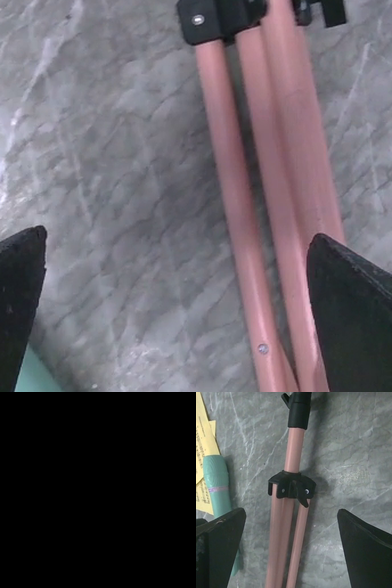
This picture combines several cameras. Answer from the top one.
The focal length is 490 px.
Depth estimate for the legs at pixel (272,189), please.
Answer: 21.3 cm.
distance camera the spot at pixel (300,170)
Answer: 20.1 cm.
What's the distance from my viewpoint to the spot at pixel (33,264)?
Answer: 13.8 cm.
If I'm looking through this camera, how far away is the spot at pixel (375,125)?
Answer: 25.8 cm.
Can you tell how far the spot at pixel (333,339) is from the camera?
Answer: 12.0 cm.
